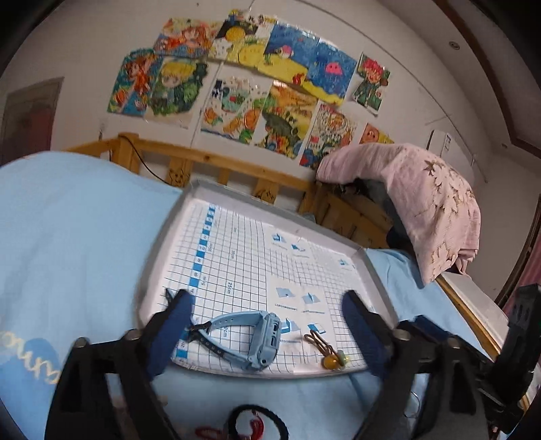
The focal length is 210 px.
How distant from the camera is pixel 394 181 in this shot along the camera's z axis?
1.797ft

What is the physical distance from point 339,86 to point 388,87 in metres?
0.381

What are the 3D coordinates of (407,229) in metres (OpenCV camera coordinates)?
(0.392, -0.018, 0.490)

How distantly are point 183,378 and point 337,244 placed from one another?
0.350 metres

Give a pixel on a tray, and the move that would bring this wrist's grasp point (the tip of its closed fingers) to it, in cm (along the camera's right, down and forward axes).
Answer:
(372, 271), offset (20.4, 3.4, 23.4)

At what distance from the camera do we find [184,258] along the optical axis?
0.220 metres

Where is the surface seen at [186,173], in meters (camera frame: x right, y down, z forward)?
(-0.395, -0.306, 0.932)

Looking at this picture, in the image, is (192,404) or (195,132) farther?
(195,132)

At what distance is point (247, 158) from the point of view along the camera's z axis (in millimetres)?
1007

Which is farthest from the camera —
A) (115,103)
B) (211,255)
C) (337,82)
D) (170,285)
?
(337,82)

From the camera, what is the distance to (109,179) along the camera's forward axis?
0.203 meters

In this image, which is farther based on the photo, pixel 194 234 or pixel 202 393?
pixel 194 234

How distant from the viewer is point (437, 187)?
438 millimetres

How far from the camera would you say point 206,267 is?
0.227 meters

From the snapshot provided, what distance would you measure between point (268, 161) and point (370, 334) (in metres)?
1.051

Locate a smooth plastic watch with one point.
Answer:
(249, 338)

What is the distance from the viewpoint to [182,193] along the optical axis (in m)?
0.255

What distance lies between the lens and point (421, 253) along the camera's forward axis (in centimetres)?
41.3

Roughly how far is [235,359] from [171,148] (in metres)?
0.987

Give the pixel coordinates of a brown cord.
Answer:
(318,342)
